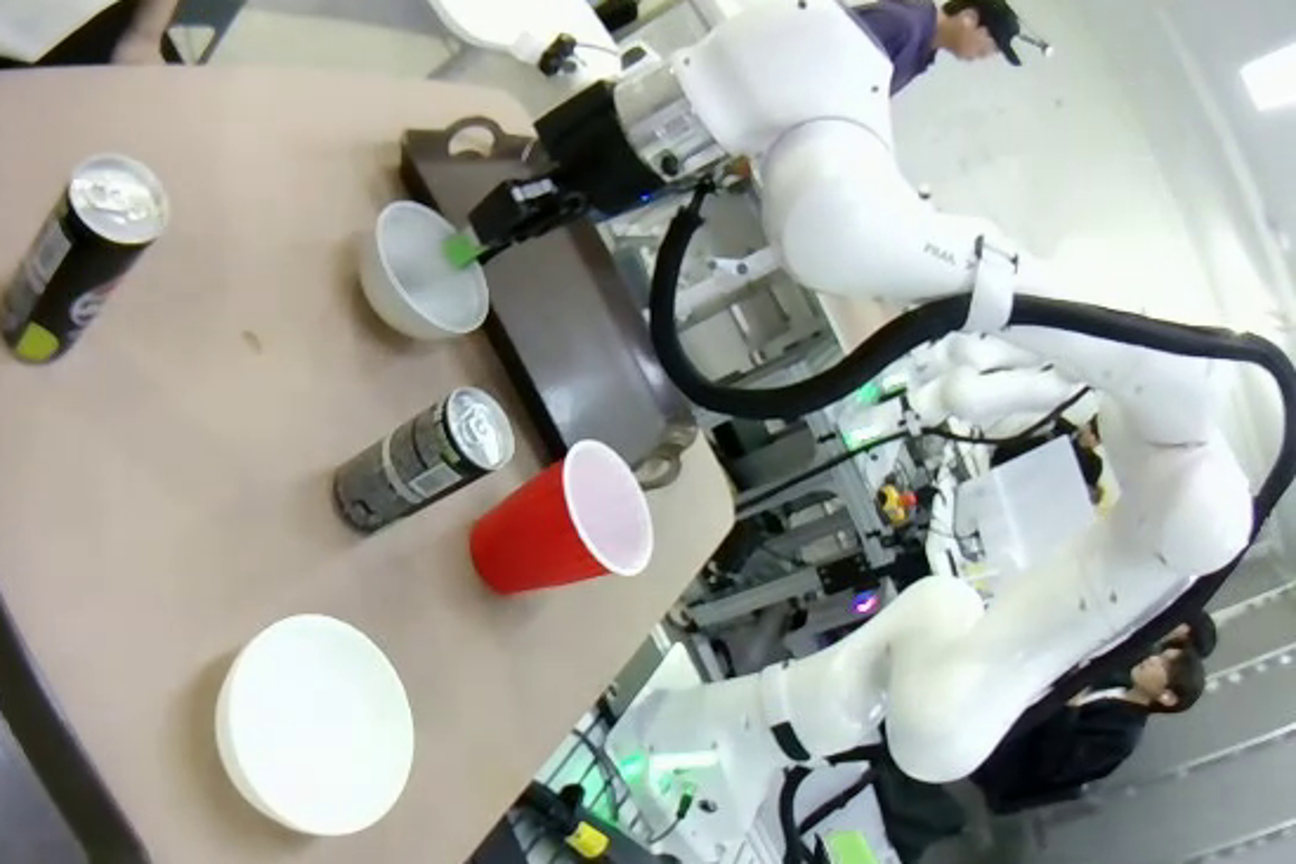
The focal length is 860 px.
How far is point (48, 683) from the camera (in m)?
0.35
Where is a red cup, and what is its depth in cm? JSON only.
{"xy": [574, 525], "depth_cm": 54.2}
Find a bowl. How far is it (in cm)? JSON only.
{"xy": [395, 265], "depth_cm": 62.9}
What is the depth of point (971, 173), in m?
2.99
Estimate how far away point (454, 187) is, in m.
0.76
